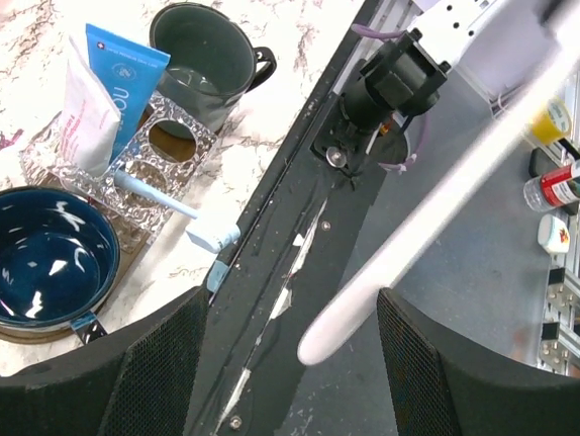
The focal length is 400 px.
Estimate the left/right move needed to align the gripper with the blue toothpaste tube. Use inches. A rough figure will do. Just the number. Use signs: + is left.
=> 4
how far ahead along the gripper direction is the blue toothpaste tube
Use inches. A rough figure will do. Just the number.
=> 6
